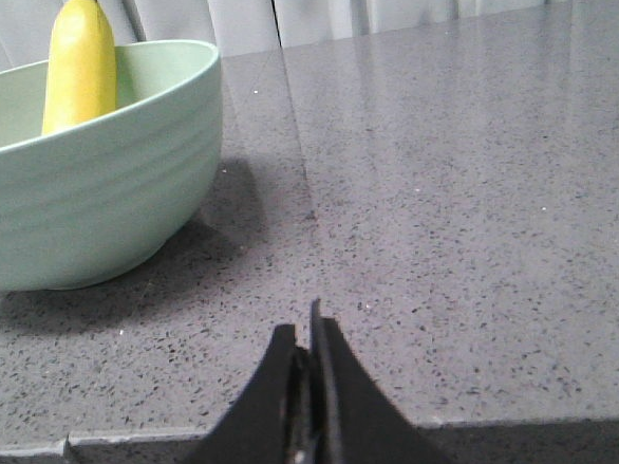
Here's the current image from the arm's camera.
[request] Please report the distance between the lens and the spot at pixel <494, 265>.
[reply] about 24.9 centimeters
[request] Please report the distance between the lens and the spot at pixel <613, 125>.
[reply] about 35.3 centimeters
[request] Please report the distance between the lens and the spot at pixel <66, 62>.
[reply] about 32.0 centimeters
[request] Please report the distance between the lens and the spot at pixel <62, 291>.
[reply] about 29.0 centimeters
